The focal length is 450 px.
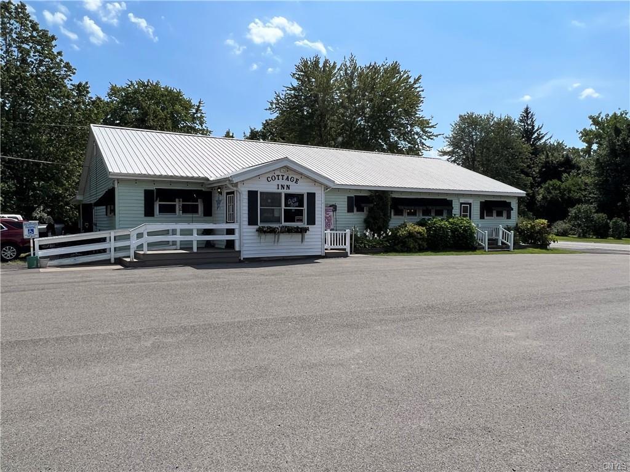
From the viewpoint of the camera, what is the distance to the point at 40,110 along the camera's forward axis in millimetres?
27328

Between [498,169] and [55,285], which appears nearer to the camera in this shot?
[55,285]

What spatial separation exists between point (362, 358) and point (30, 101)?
2991 cm

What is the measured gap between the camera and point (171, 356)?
4.98 m

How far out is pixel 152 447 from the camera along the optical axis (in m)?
3.05

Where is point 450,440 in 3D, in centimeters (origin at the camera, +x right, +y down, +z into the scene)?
(97, 146, 321)

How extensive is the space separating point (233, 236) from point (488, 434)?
12.8 metres

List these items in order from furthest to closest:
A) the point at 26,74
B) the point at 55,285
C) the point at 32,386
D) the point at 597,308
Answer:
the point at 26,74 → the point at 55,285 → the point at 597,308 → the point at 32,386

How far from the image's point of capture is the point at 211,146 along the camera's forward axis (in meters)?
21.9

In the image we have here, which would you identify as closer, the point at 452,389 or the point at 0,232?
the point at 452,389

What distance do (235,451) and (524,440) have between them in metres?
2.05

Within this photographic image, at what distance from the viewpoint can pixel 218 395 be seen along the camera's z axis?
391 cm

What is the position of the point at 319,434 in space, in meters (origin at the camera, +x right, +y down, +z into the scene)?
(0.03, 1.44, 3.25)

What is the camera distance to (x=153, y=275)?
1138cm

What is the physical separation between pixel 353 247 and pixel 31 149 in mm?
20945

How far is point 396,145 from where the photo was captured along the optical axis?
1633 inches

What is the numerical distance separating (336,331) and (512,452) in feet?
10.5

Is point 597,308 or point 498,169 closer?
point 597,308

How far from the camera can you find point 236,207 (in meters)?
15.8

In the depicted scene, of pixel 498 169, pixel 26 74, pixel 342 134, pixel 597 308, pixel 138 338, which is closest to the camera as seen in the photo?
pixel 138 338

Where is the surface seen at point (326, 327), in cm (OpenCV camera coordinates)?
(17, 129, 632)

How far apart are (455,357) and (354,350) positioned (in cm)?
114

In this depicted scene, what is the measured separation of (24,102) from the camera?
2705cm
